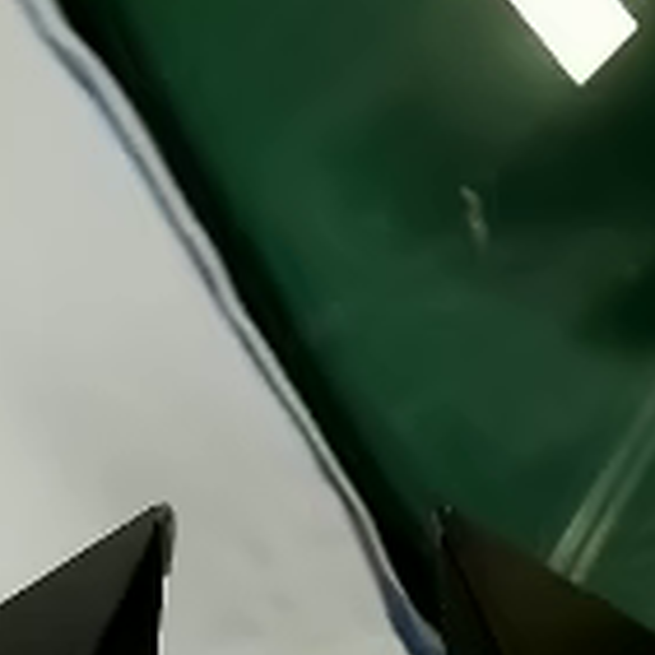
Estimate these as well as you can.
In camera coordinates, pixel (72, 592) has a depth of 13 cm.
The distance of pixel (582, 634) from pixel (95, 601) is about 6 cm.
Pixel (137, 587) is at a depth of 14 cm.
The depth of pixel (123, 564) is 14 cm.
